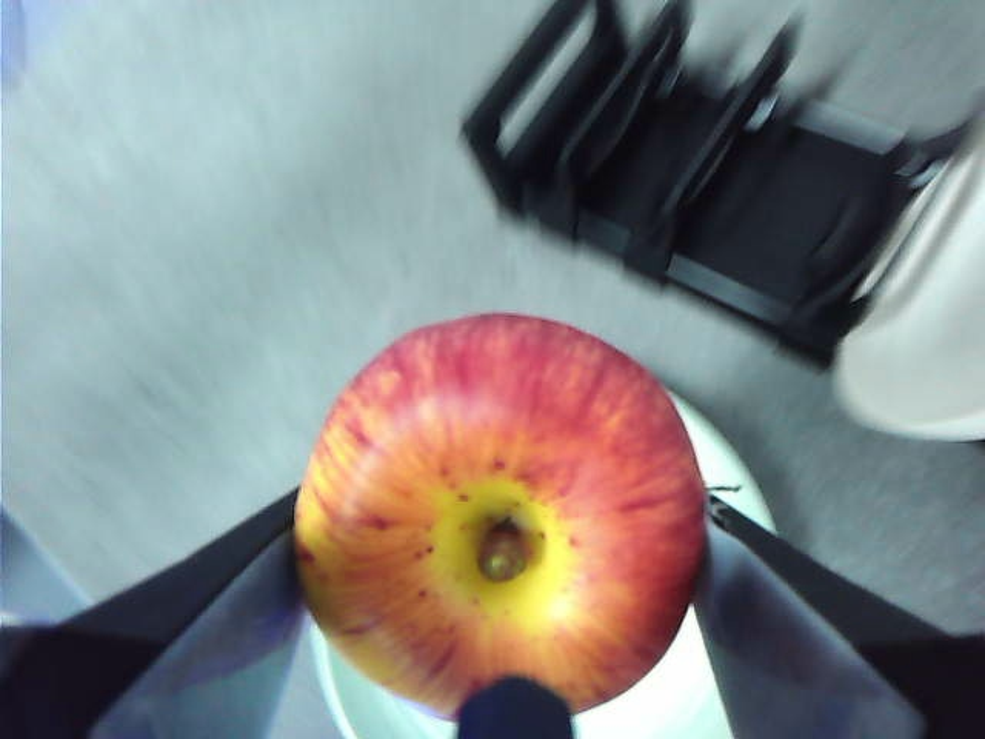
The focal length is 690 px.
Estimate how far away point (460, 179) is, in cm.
40.1
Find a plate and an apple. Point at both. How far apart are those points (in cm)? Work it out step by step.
Plate: pixel (674, 701), depth ~ 28.2 cm
Apple: pixel (500, 508), depth ~ 10.1 cm
Gap across the image ~ 13.4 cm
Depth gap = 28.2 - 10.1 = 18.1 cm
Total distance = sqrt(gap across the image**2 + depth gap**2) = sqrt(13.4**2 + 18.1**2) = 22.5 cm
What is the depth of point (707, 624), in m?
0.12
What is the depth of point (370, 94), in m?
0.44
